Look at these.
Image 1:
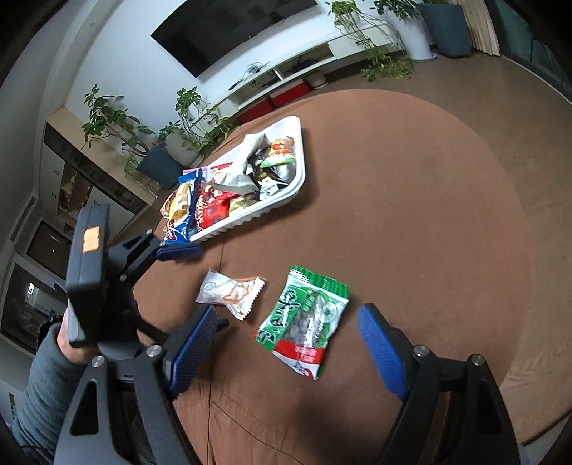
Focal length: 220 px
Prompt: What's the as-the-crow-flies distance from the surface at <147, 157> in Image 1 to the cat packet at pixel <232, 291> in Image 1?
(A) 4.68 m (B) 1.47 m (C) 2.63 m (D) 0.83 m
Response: C

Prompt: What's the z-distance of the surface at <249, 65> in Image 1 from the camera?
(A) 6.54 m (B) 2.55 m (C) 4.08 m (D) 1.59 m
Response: D

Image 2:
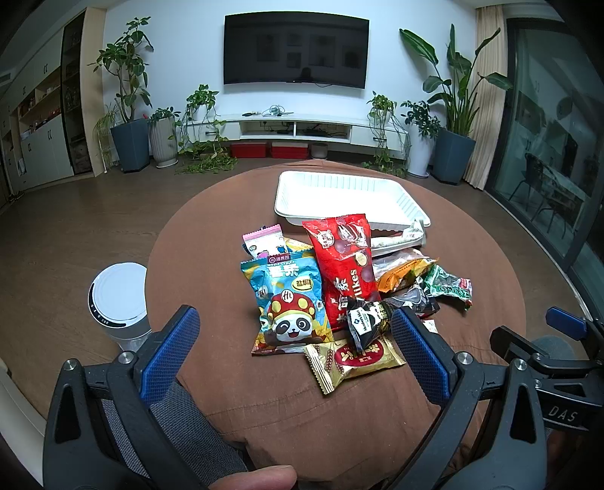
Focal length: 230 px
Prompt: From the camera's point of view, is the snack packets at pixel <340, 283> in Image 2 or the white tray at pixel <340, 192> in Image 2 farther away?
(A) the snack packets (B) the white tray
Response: B

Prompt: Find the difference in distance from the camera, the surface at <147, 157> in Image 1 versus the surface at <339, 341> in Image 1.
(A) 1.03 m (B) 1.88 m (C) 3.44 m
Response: B

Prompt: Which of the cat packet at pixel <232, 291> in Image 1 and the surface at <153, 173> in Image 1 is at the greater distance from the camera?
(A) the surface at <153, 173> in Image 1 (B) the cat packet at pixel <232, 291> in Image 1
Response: A

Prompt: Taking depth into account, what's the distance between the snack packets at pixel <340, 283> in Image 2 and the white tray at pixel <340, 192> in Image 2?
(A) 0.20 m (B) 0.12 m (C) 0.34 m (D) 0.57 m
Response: C

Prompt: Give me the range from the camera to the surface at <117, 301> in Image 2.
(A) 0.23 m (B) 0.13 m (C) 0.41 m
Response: C

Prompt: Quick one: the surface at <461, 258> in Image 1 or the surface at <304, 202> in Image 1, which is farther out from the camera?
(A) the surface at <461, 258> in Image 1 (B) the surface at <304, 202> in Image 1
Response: B

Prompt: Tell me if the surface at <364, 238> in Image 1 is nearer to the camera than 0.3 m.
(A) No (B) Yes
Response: B

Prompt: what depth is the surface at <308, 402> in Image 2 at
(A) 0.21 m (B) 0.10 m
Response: A

